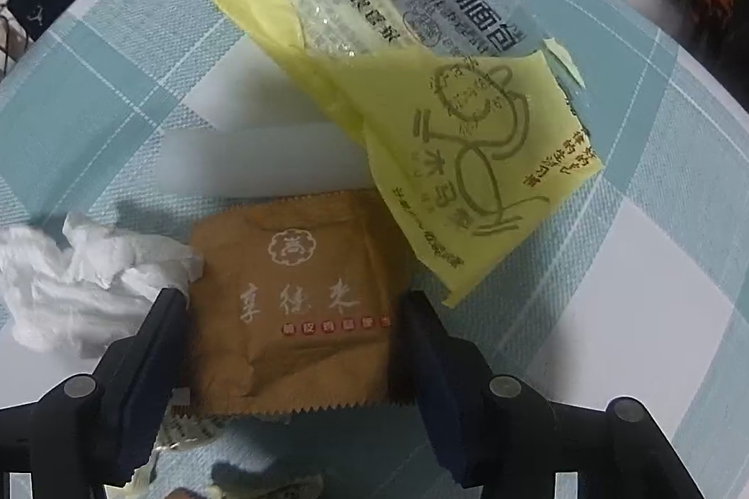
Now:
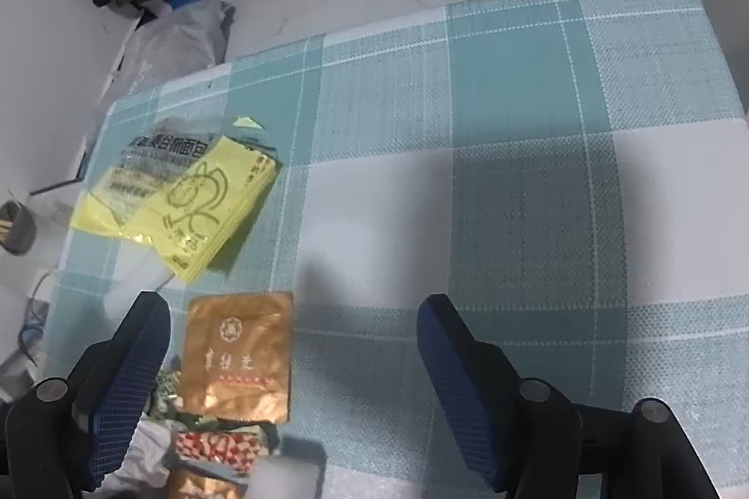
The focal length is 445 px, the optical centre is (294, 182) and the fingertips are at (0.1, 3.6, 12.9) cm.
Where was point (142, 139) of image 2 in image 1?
out of view
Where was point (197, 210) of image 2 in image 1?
[477, 144]
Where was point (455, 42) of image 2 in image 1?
out of view
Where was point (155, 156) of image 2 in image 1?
out of view
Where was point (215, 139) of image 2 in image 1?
[526, 42]
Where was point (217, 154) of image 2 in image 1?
[528, 73]
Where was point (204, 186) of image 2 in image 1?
[498, 110]
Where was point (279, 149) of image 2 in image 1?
[593, 138]
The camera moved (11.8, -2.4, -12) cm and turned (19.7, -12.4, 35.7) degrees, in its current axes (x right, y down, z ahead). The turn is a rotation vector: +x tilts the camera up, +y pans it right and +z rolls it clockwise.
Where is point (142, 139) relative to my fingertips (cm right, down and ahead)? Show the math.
In image 1: out of view, so can't triangulate
Depth by eye ≈ 27.8 cm
Right of the camera ≈ -10.0 cm
Down from the camera ≈ -2.9 cm
Offset = (right, down, depth) - fingertips = (-10.0, -2.9, 27.8) - (0.1, 3.6, 12.9) = (-10.1, -6.5, 14.9) cm
Between the fingers? no
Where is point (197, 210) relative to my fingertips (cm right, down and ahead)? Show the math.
In image 1: (477, 144)
Lens distortion: small
With the camera's turn undone = (477, 144) rotated by (-19.7, 12.4, -35.7) degrees = (576, 151)
Shift in x = 576 - 197 = 379 px
Pixels from centre = 576 - 294 = 282 px
Depth = (focal length * move right - pixels from centre * move ahead) / shift = (445 * 11.8 - 282 * (-12)) / 379 = (5251 - (-3384)) / 379 = 8635 / 379 = 22.8 cm
Right of the camera = (x - centre x) * depth / focal length = (197 - 294) * 22.8 / 445 = -5.0 cm
Down from the camera = (y - centre y) * depth / focal length = (210 - 182) * 22.8 / 445 = 1.4 cm
Offset = (right, down, depth) - fingertips = (-5.0, 1.4, 22.8) - (0.1, 3.6, 12.9) = (-5.1, -2.2, 9.9) cm
Between the fingers? no
